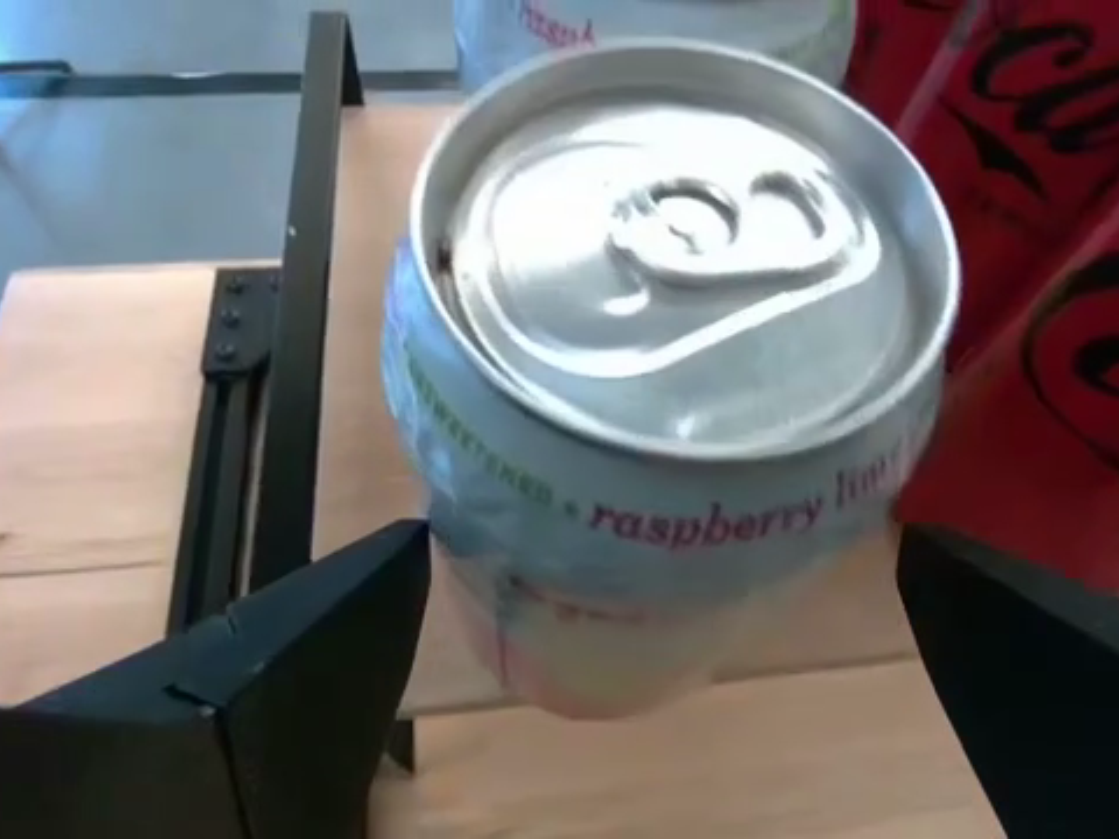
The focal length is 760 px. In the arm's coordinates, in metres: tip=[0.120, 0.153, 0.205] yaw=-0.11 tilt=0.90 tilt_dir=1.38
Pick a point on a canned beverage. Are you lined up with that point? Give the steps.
Canned beverage: pixel (674, 290)
Going straight down, the gripper lands at: (673, 557)
Offset right in the picture ≈ -0.005 m
Offset up in the picture ≈ 0.012 m
Picture right, in the arm's axes = (cos(yaw), sin(yaw)) = (cos(-0.11), sin(-0.11)) = (0.994, -0.110)
Picture up, in the arm's axes = (-sin(yaw), cos(yaw)) = (0.110, 0.994)
Move = offset right · picture right + offset up · picture up = -0.005 · (0.994, -0.110) + 0.012 · (0.110, 0.994) = (-0.004, 0.012) m
New position = tip + move = (0.120, 0.153) + (-0.004, 0.012) = (0.116, 0.165) m
Length of the move = √((-0.004)² + 0.012²) = 0.013 m
Lined up (within 0.02 m)? 0.013 < 0.02, so yes
